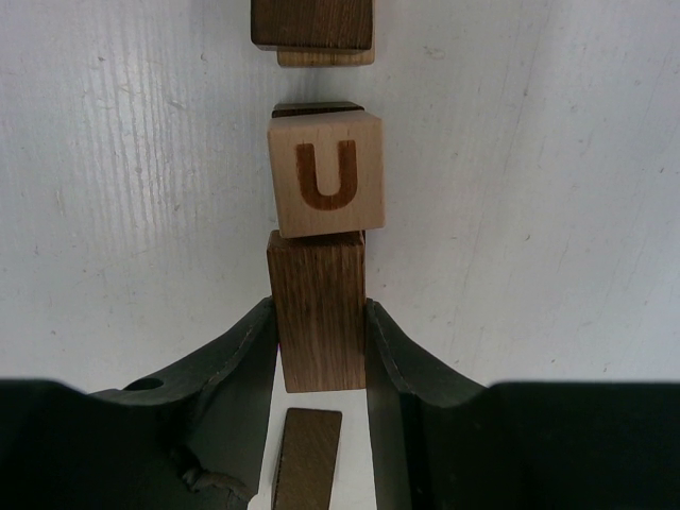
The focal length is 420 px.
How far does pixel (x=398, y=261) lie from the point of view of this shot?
About 189 millimetres

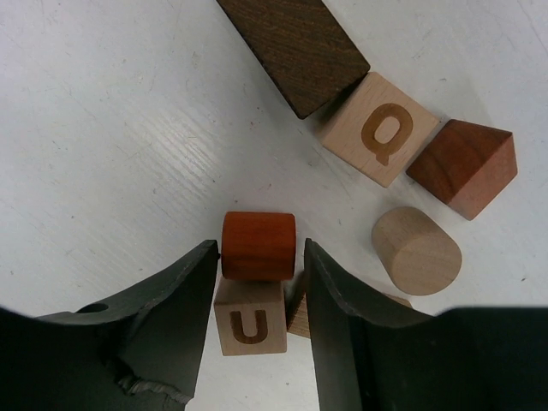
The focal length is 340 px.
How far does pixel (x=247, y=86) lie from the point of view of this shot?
About 139 millimetres

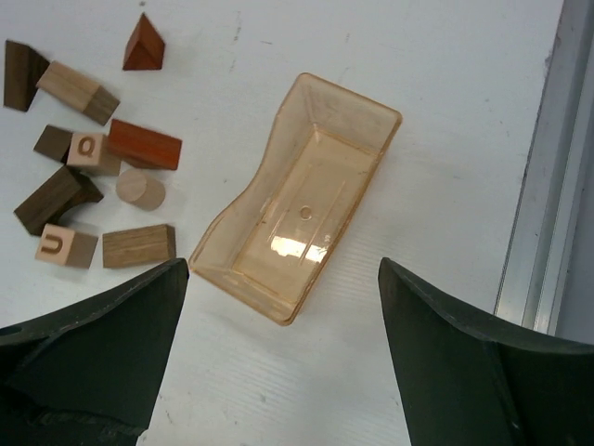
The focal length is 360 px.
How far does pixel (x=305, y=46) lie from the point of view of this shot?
About 337 millimetres

